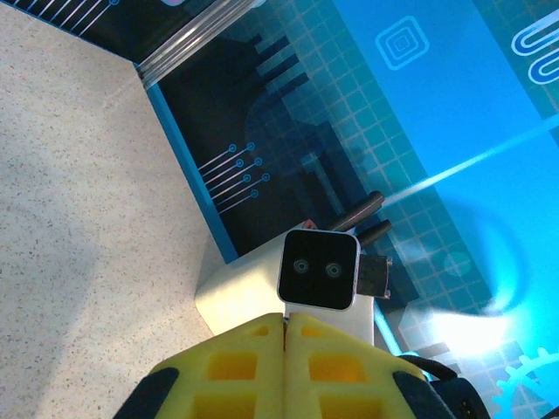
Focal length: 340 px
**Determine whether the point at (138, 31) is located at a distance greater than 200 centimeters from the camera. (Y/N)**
N

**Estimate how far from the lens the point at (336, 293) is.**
Somewhere near 17.9 centimeters.

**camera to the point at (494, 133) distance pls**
It's 56.5 centimeters away.

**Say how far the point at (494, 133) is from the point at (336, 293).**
About 53.7 centimeters apart.

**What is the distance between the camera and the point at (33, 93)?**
The camera is 45.2 centimeters from the point at (33, 93).

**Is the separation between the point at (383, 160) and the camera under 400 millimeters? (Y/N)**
N

